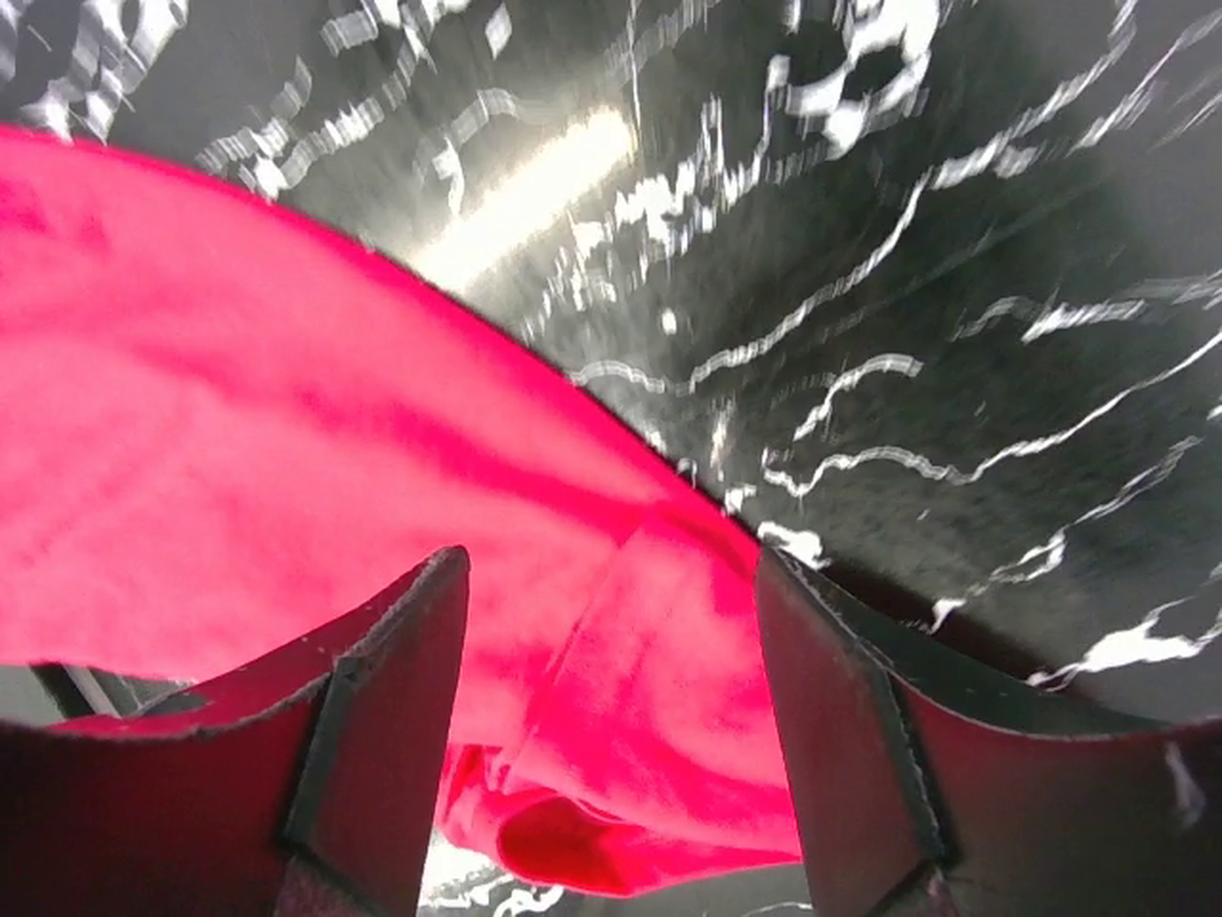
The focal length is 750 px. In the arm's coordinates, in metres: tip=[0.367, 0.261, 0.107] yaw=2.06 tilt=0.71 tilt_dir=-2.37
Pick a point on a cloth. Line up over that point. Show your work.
Cloth: at (252, 419)
Going straight down, the gripper lands at: (680, 474)
Gap right in the picture: about -0.152 m
Gap up in the picture: about 0.014 m
Picture right, in the arm's axes = (cos(yaw), sin(yaw)) = (cos(2.06), sin(2.06)) = (-0.470, 0.883)
Picture up, in the arm's axes = (-sin(yaw), cos(yaw)) = (-0.883, -0.470)
Move = gap right * picture right + gap up * picture up = -0.152 * (-0.470, 0.883) + 0.014 * (-0.883, -0.470) = (0.059, -0.141) m
New position = tip + move = (0.367, 0.261) + (0.059, -0.141) = (0.426, 0.120) m
Length of the move = sqrt(0.059^2 + (-0.141)^2) = 0.153 m
Lined up to begin with (within 0.02 m)? 0.153 >= 0.02, so no
